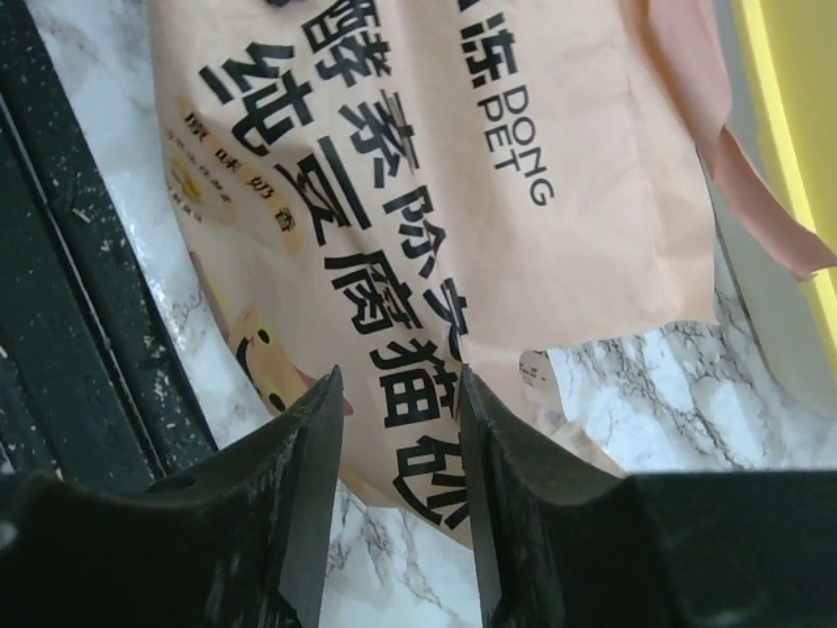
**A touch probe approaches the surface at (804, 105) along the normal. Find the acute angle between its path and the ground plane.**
13 degrees.

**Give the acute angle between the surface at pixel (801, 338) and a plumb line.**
20 degrees.

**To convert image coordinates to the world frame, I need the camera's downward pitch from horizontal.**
78 degrees.

